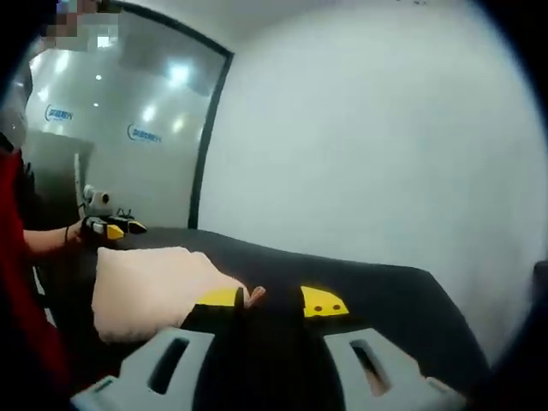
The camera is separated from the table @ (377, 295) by 10 inches.
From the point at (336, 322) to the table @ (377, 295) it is 10 inches.
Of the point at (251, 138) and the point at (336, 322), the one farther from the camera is the point at (251, 138).
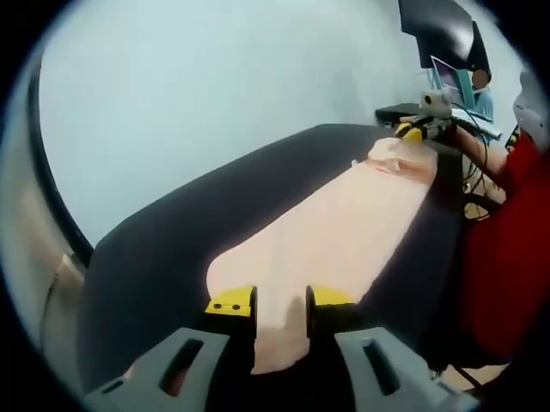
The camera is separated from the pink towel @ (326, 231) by 9 inches.
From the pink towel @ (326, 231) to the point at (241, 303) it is 6 inches.
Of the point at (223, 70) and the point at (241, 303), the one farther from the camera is the point at (223, 70).
